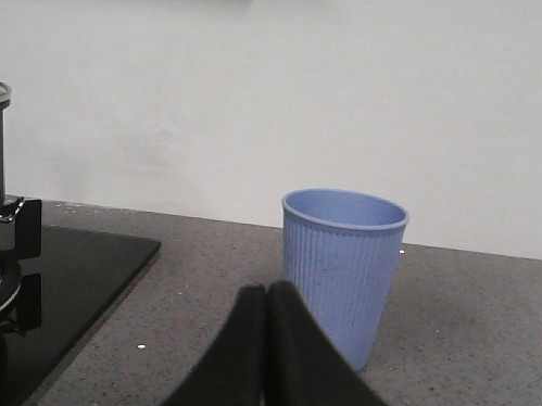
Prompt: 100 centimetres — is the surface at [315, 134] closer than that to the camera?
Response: Yep

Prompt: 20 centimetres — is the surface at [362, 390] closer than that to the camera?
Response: Yep

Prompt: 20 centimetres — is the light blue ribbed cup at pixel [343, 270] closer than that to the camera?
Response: Nope

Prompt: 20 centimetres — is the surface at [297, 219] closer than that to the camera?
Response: Nope

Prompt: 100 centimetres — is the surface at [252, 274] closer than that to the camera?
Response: Yep

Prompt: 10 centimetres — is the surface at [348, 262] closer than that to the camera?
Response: Nope

